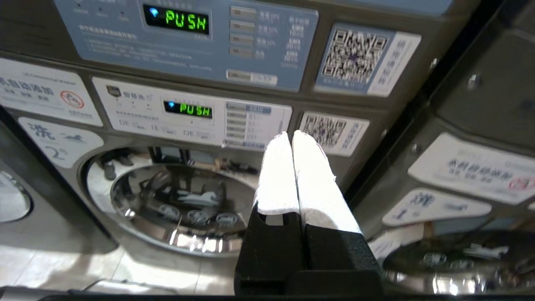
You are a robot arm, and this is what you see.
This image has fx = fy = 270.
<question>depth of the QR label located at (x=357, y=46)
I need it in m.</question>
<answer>0.309</answer>
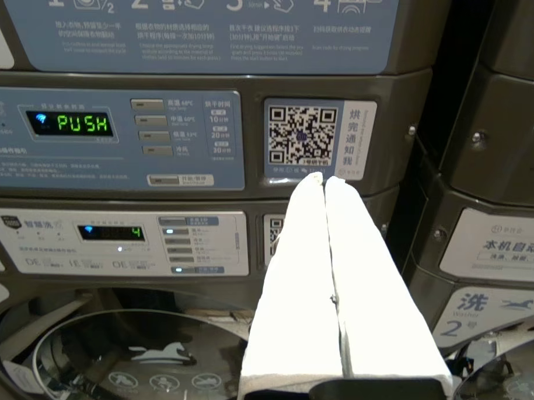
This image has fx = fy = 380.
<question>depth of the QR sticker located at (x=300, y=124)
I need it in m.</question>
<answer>0.345</answer>
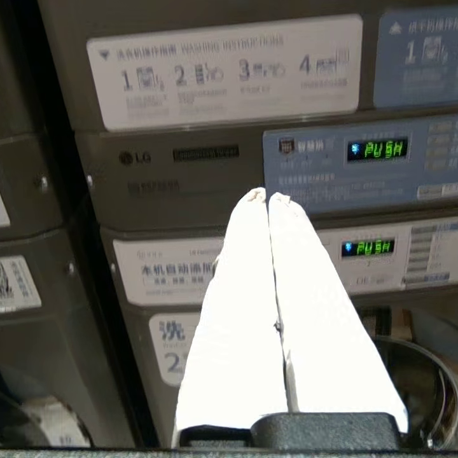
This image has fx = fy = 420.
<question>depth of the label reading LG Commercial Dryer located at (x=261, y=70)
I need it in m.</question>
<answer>0.441</answer>
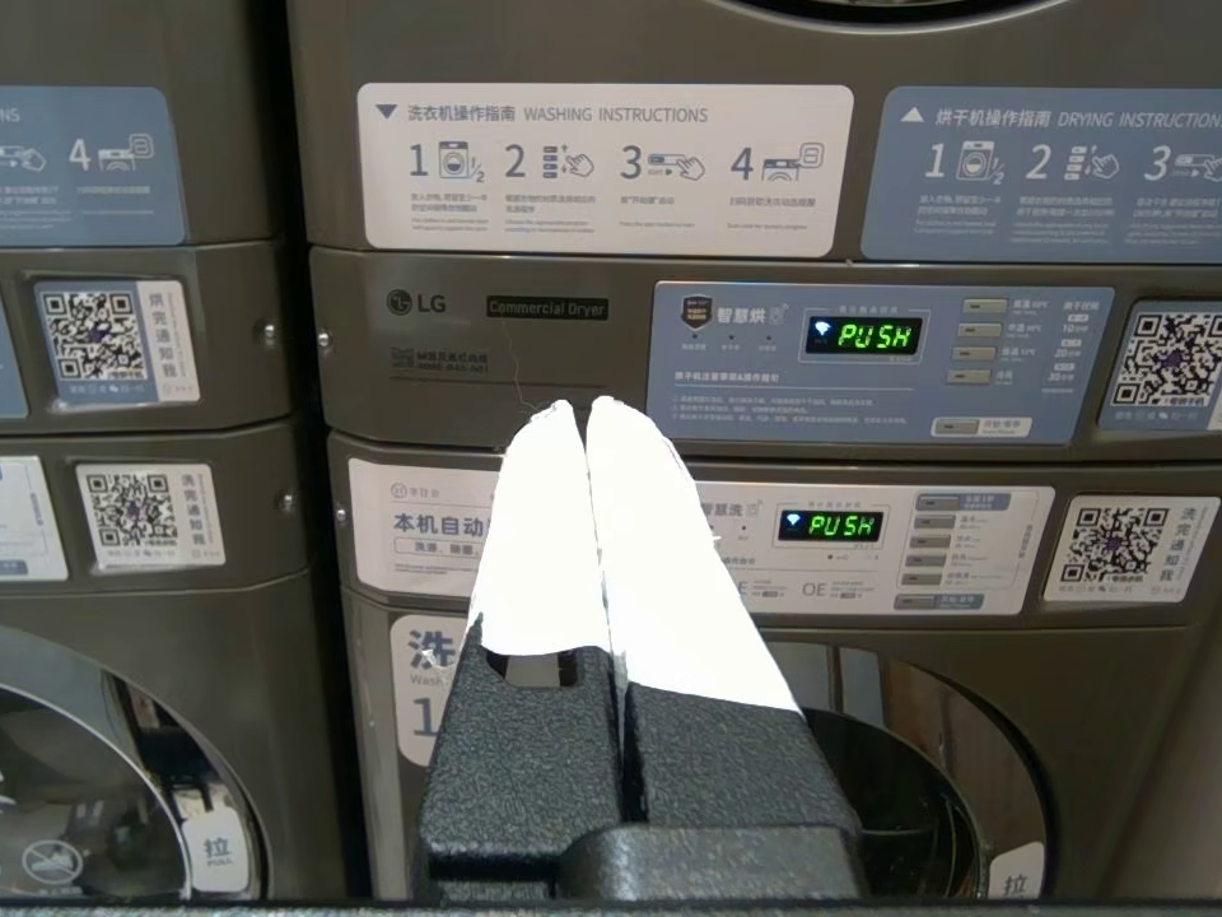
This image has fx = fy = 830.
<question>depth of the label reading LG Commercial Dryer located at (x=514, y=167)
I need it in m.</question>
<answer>0.491</answer>
